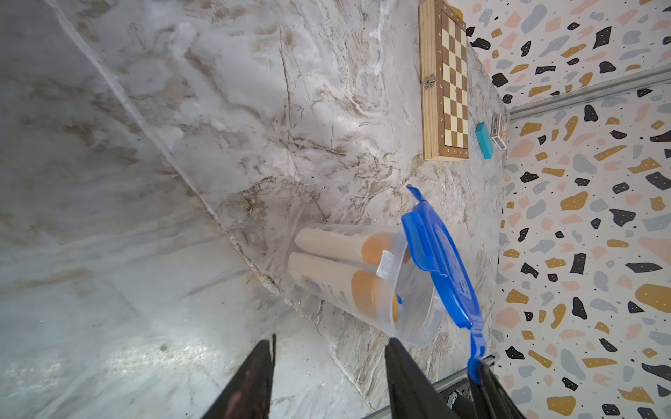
camera range to the lid seen at (434,252) (centimetres) ... 15.1
the lid seen at (434,252) lateral position vs fingertips (centimetres; count right as positive) ... +6.6
